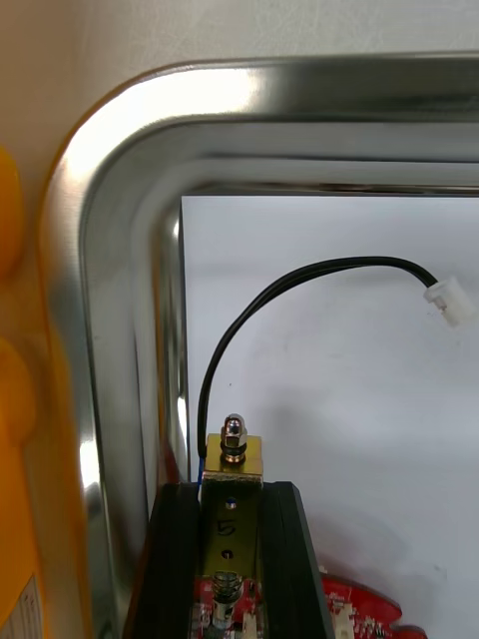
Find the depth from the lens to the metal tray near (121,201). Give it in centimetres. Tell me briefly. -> Its depth is about 9cm.
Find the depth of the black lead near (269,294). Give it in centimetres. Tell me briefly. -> Its depth is about 12cm.
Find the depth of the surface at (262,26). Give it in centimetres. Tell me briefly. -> Its depth is about 10cm.
